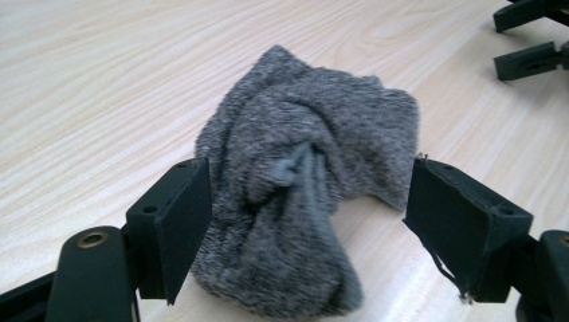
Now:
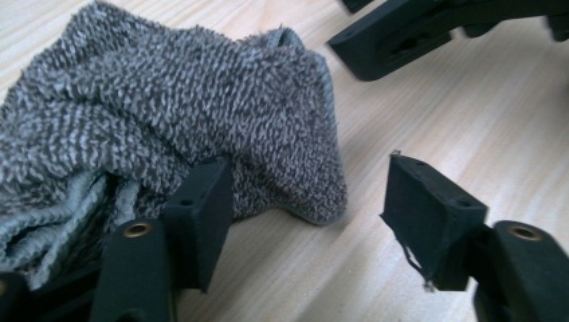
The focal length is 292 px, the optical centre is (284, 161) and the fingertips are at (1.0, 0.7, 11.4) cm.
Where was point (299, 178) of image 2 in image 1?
[402, 172]
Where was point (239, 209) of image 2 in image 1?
[351, 190]
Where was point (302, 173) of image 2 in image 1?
[404, 169]
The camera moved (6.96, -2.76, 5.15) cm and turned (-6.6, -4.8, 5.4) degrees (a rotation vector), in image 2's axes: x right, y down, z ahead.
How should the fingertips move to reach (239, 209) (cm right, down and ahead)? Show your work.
Same point in image 1: (351, 190)
Lens distortion: small
Corrected for the turn = (351, 190) rotated by (6.6, 4.8, -5.4) degrees = (378, 149)
Parallax in x = 378 − 239 = 139 px
Pixels from centre = 378 − 284 = 94 px
Depth = (focal length × move right − pixels from centre × move ahead) ÷ parallax = (292 × 6.96 − 94 × 5.15) ÷ 139 = (2032.32 − 484.1) ÷ 139 = 1548.22 ÷ 139 = 11.1 cm
Right of the camera = (x − centre x) × depth ÷ focal length = (239 − 284) × 11.1 ÷ 292 = -1.7 cm
Down from the camera = (y − centre y) × depth ÷ focal length = (209 − 161) × 11.1 ÷ 292 = 1.8 cm
From the fingertips = (right, down, depth) − fingertips = (-1.7, 1.8, 11.1) − (1.0, 0.7, 11.4) = (-2.7, 1.1, -0.3) cm
If I closed now, would that point be between the fingertips? maybe
